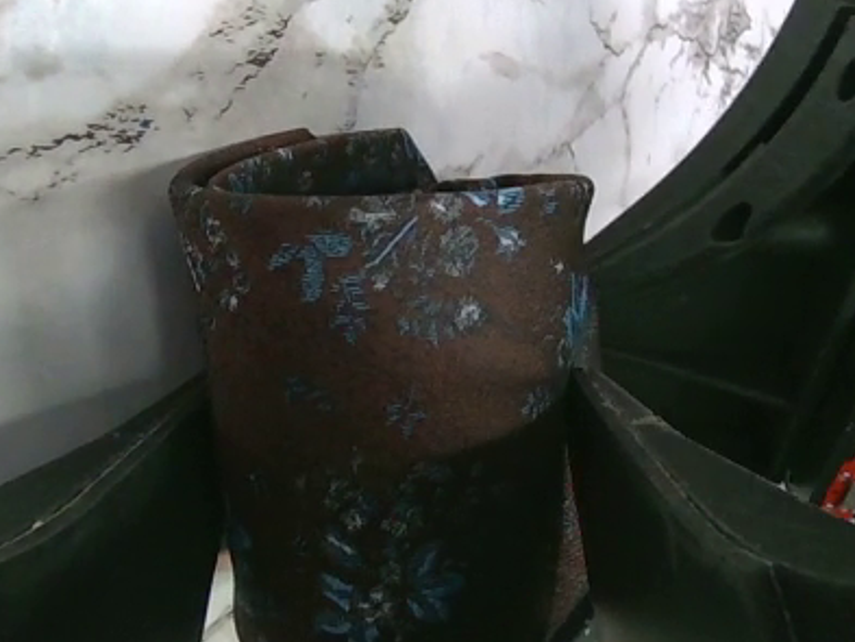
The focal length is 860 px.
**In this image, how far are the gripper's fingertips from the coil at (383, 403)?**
1.5 in

